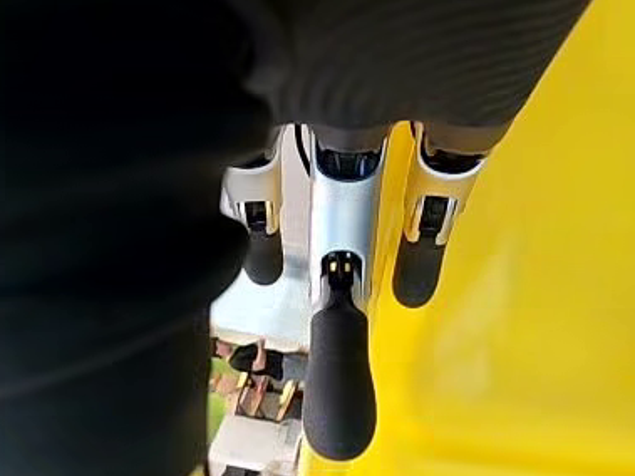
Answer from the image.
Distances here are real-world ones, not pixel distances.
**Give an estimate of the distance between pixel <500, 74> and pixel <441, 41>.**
Just about 0.013 m.

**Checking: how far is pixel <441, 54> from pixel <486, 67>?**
Somewhere around 0.008 m.

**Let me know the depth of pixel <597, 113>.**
0.182 m.

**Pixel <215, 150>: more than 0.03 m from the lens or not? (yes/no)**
yes

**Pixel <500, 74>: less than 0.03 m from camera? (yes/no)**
no

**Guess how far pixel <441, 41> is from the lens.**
Close to 0.068 m.

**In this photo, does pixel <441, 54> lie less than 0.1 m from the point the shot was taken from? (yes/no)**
yes

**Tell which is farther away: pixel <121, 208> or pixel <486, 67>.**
Pixel <486, 67>, by depth.

